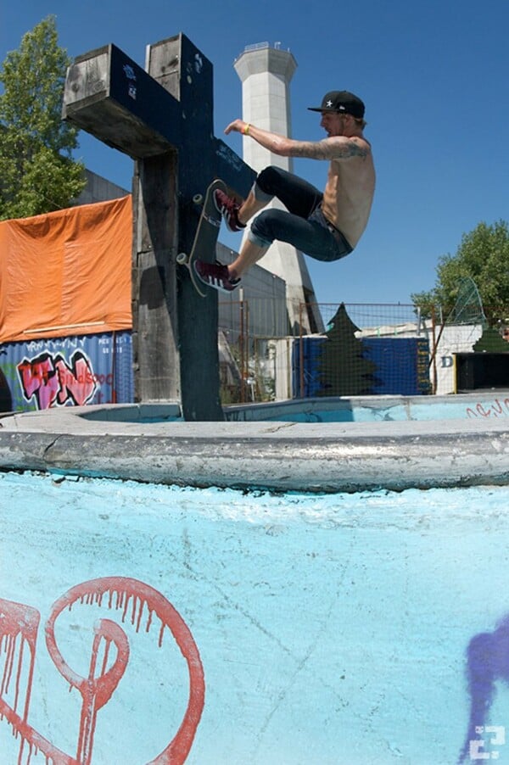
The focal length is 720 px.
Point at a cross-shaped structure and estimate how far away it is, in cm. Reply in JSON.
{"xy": [161, 203], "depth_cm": 438.6}
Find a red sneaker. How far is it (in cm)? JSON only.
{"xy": [215, 276], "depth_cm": 430.1}
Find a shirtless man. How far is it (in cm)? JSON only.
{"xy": [299, 198], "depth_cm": 373.3}
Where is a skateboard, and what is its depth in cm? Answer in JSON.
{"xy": [204, 233], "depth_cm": 436.5}
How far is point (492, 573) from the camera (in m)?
1.97
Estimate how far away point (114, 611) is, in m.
2.12
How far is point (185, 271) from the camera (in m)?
4.35
